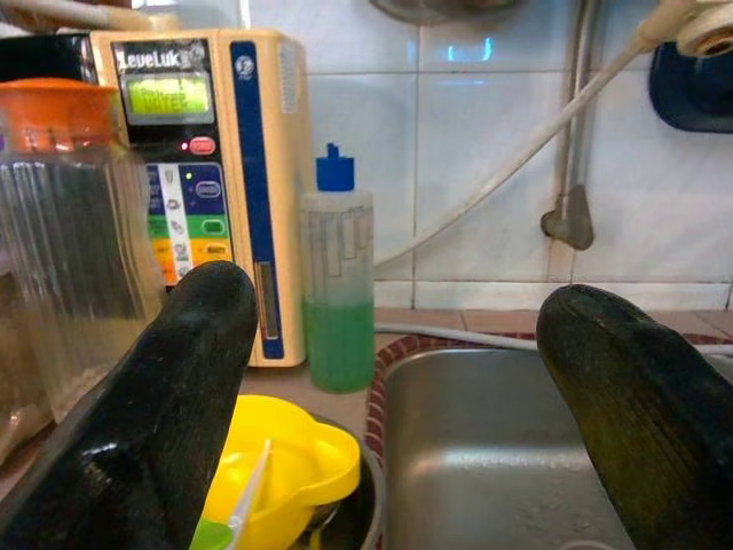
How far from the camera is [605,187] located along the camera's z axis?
1.717 feet

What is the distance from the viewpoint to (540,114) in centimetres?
50.5

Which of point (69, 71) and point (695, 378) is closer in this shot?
point (695, 378)

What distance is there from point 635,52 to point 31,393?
0.50 metres

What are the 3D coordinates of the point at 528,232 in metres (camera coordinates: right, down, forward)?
(0.186, -0.048, 0.541)

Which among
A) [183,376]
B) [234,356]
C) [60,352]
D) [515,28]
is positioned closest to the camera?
[183,376]

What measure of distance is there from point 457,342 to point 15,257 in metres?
0.40

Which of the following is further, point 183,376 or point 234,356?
point 234,356

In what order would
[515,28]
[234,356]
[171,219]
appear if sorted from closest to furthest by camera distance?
[234,356] < [171,219] < [515,28]

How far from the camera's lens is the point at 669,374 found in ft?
0.22

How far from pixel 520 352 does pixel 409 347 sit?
0.12m

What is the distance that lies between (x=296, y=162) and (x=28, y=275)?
0.669 ft

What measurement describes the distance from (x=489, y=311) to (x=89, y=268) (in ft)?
1.40

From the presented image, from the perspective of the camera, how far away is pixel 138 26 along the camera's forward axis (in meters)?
0.38

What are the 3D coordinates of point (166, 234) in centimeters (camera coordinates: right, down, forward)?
(-16.5, -3.1, 36.9)

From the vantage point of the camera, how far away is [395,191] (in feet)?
1.75

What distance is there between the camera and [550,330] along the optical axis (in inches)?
3.88

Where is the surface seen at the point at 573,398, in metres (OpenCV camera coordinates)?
(0.040, 0.025, 0.091)

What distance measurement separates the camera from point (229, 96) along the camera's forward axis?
1.095 ft

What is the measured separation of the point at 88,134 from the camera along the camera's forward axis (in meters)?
0.29

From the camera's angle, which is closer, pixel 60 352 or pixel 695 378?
pixel 695 378

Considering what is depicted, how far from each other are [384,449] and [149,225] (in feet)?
0.84

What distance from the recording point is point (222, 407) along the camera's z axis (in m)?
0.08
